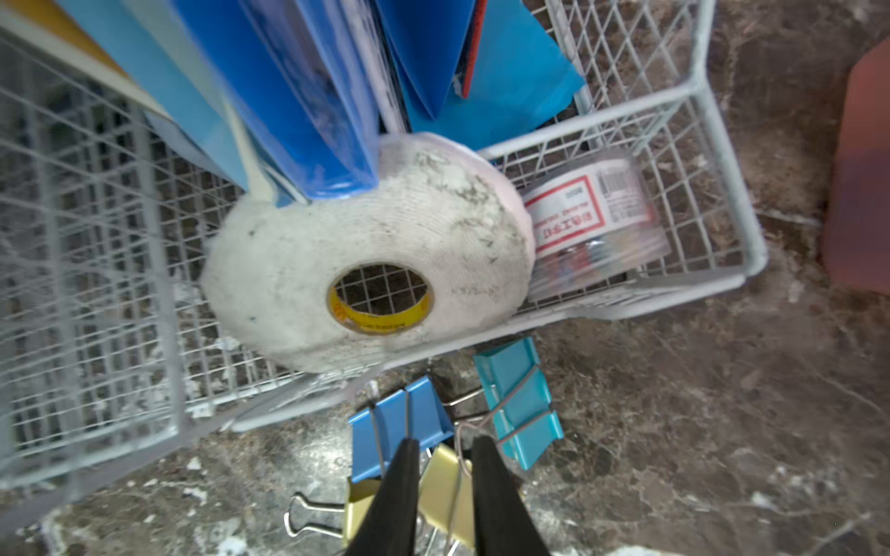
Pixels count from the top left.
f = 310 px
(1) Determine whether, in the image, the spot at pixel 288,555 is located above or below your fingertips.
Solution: Below
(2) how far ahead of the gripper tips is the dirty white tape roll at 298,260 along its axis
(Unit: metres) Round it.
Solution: 0.03m
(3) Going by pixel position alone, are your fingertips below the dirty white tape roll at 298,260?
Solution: Yes
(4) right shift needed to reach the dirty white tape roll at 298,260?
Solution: No
